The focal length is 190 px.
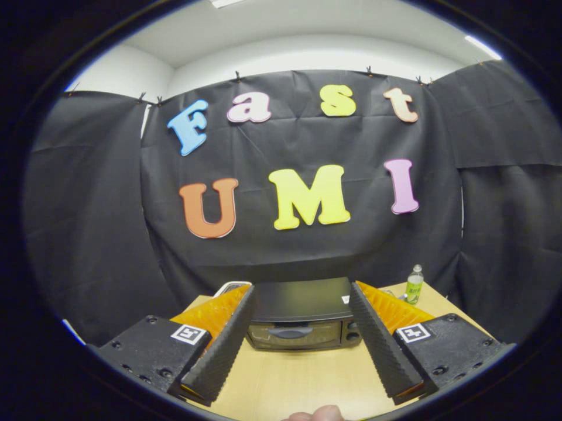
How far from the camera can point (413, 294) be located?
0.46 meters

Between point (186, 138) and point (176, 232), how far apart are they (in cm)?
56.2

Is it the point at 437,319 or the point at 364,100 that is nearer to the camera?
the point at 437,319

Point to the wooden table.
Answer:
(298, 380)

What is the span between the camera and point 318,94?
85.3 cm

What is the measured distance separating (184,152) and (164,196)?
27.7 cm

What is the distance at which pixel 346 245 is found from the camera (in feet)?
2.54

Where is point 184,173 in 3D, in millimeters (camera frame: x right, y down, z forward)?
(-495, -214, 871)

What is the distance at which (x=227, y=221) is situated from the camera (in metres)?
0.83

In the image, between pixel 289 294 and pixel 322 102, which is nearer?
pixel 289 294

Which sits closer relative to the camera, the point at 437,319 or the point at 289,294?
the point at 437,319

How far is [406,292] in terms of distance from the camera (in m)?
0.49

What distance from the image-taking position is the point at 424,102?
0.74 metres

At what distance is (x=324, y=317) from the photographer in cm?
36.0

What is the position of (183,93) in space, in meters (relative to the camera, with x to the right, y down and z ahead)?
(-0.649, -0.850, 0.874)

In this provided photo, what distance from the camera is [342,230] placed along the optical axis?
790 millimetres

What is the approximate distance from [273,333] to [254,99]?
113.0 cm

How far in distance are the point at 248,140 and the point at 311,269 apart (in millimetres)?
737
